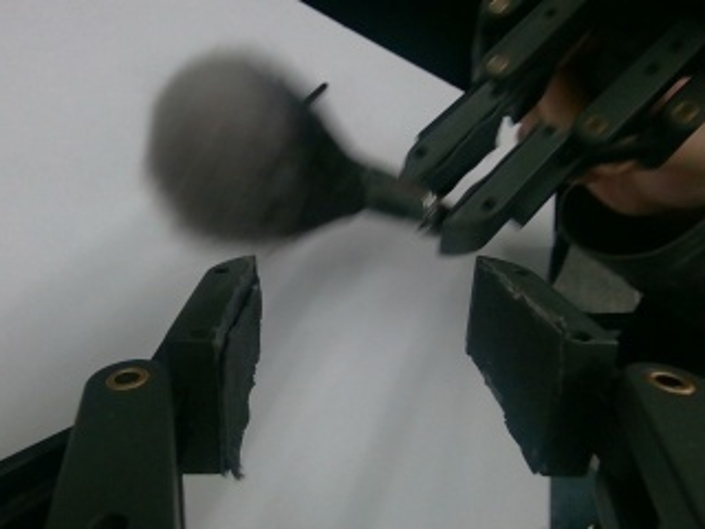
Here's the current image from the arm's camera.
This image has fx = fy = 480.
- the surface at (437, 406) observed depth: 21.9 cm
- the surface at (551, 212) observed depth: 39.8 cm
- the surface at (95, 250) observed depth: 19.6 cm
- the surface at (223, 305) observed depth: 7.8 cm
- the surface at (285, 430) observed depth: 18.0 cm
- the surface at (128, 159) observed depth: 23.9 cm
